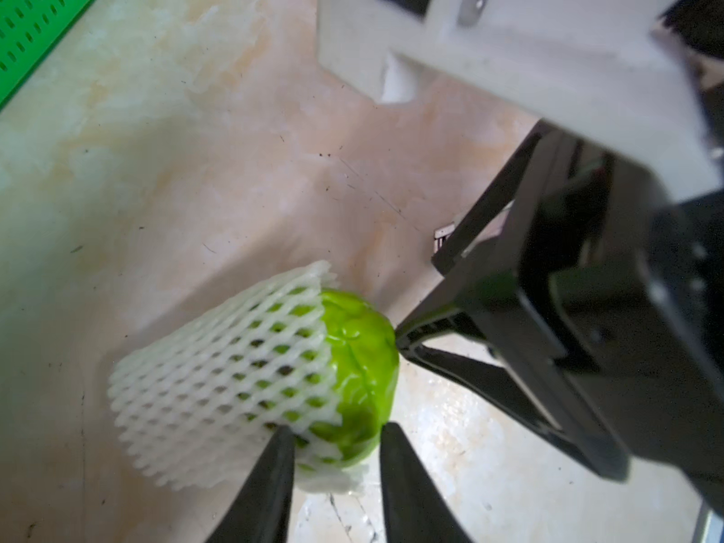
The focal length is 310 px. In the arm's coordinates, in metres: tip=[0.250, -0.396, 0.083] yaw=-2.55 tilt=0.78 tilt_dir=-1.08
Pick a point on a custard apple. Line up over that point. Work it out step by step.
Custard apple: at (359, 358)
Where the gripper would land: (333, 434)
Offset right in the picture ≈ 0.009 m
Offset up in the picture ≈ 0.024 m
Picture right, in the arm's axes = (cos(yaw), sin(yaw)) = (cos(-2.55), sin(-2.55)) = (-0.830, -0.558)
Picture up, in the arm's axes = (-sin(yaw), cos(yaw)) = (0.558, -0.830)
Move = offset right × picture right + offset up × picture up = 0.009 × (-0.830, -0.558) + 0.024 × (0.558, -0.830) = (0.006, -0.025) m
Goal = tip + move = (0.250, -0.396) + (0.006, -0.025) = (0.256, -0.421) m
Length of the move = √(0.006² + (-0.025)²) = 0.026 m
Lined up before moving (within 0.02 m)? 0.026 ≥ 0.02, so no
